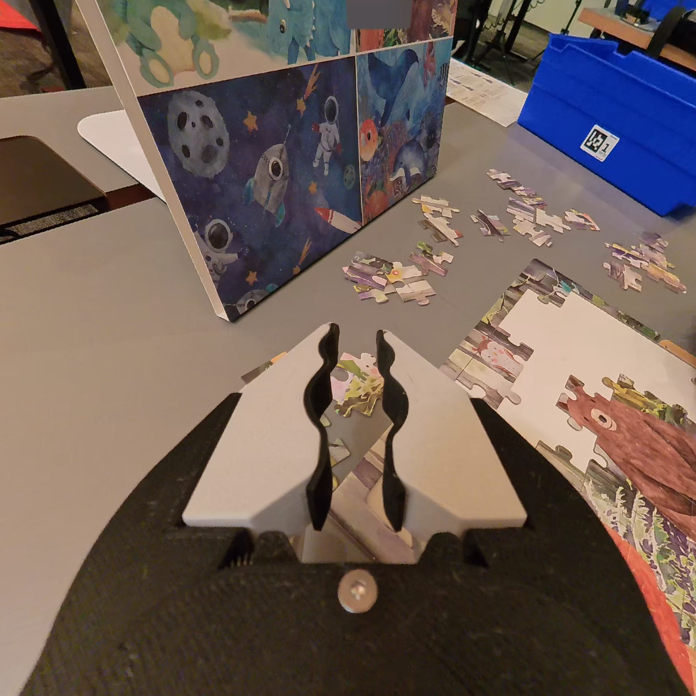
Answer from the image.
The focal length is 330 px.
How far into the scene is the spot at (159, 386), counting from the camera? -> Maybe 18.0 centimeters.
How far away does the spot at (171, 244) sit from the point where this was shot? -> It's 24.4 centimeters away.
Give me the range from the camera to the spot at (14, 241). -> It's 22.1 centimeters away.
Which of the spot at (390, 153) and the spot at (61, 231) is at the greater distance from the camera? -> The spot at (390, 153).
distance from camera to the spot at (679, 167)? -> 40.5 centimeters.
